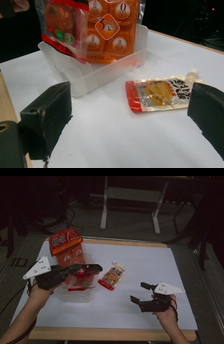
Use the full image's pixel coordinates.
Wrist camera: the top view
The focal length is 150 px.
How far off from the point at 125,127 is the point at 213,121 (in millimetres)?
201

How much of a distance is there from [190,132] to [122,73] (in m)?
0.193

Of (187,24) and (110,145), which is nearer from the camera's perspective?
(110,145)

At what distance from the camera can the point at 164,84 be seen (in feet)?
1.014

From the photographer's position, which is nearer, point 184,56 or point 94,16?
point 94,16

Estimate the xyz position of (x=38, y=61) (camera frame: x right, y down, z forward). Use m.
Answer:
(-0.225, -0.068, 0.471)

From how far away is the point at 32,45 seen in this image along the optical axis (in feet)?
3.909

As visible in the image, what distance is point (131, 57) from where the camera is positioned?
0.354 metres

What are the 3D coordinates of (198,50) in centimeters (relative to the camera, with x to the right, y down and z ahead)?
(25.2, -9.7, 43.6)

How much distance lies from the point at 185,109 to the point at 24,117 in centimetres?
27.6

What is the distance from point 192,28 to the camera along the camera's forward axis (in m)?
1.483

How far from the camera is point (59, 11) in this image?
8.96 inches

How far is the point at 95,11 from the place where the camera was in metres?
0.366

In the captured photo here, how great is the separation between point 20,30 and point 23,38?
0.064 meters

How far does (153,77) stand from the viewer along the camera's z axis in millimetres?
359

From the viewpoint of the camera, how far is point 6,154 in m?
0.047

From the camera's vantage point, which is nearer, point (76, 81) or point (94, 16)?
point (76, 81)

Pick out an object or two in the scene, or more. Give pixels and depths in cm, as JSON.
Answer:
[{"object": "tub", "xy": [100, 72], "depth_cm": 31.6}, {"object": "pouch", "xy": [162, 93], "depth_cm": 29.0}]
